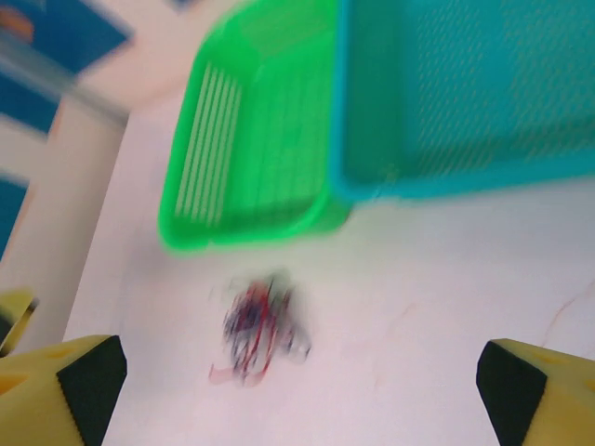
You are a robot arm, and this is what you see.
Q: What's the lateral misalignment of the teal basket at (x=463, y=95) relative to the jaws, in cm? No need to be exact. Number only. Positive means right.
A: +17
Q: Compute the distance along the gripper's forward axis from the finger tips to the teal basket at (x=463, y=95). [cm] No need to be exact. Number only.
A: 33
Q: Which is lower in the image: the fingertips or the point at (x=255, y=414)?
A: the point at (x=255, y=414)
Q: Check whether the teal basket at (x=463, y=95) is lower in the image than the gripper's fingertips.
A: no
